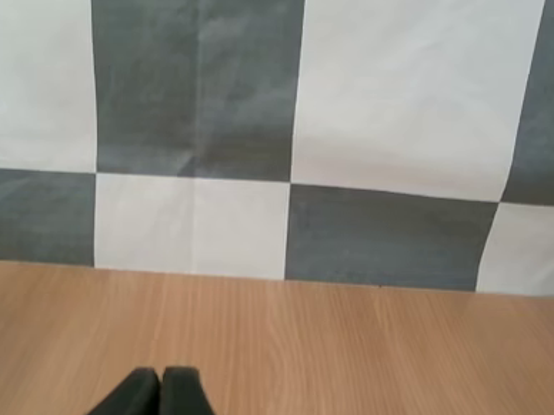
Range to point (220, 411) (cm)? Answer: About 31.5 cm.
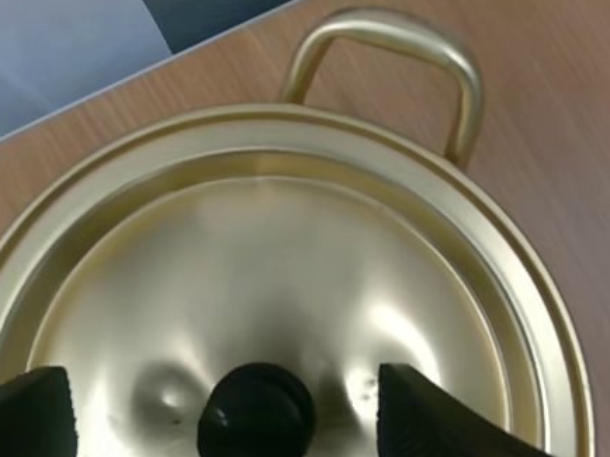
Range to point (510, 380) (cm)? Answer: About 14.6 cm.
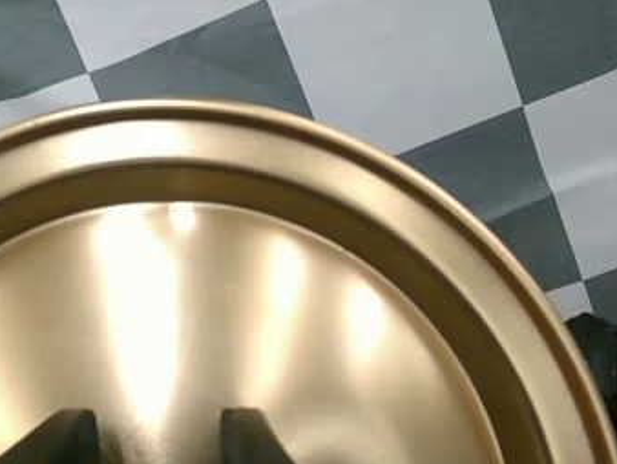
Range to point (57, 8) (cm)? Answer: About 56.8 cm.
